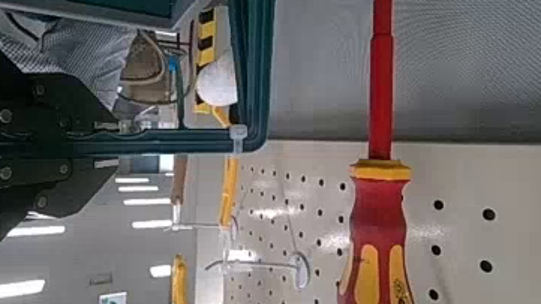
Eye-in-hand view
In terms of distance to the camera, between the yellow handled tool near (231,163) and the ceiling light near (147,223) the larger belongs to the ceiling light.
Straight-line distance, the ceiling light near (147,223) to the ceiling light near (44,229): 0.971 m.
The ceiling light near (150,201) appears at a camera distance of 3.622 m.
